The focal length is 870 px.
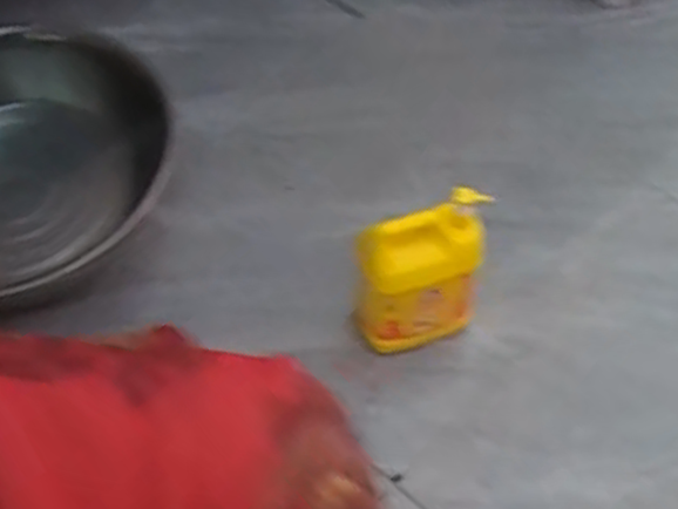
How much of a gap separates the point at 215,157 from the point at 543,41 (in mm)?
704

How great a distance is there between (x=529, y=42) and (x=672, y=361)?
2.233 feet

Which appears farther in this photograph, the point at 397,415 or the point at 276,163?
the point at 276,163

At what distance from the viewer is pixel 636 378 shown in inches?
58.16

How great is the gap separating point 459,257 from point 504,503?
396 mm

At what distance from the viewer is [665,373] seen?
1.487 meters

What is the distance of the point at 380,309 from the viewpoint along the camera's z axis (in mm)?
1458

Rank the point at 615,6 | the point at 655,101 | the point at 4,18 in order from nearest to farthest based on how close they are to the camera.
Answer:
the point at 4,18
the point at 655,101
the point at 615,6

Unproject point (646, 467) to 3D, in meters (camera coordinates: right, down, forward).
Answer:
(0.491, 0.340, 1.428)

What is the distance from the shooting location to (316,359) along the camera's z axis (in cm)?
154.8

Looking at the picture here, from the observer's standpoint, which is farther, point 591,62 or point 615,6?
point 615,6

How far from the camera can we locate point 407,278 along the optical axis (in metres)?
1.339

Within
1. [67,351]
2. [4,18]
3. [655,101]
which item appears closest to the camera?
[67,351]

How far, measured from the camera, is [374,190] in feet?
5.478

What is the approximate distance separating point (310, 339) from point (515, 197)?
0.503 meters

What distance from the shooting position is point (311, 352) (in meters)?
1.554

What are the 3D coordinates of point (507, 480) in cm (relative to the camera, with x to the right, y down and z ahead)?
(26.7, 35.9, 141.1)

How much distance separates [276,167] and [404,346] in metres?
0.421

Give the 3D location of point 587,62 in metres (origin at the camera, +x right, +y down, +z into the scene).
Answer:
(0.501, -0.388, 1.775)

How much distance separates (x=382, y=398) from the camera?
1.539m

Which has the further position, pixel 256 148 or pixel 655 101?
pixel 655 101

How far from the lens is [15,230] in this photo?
1.571 metres

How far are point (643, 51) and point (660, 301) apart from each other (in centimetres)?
59.4
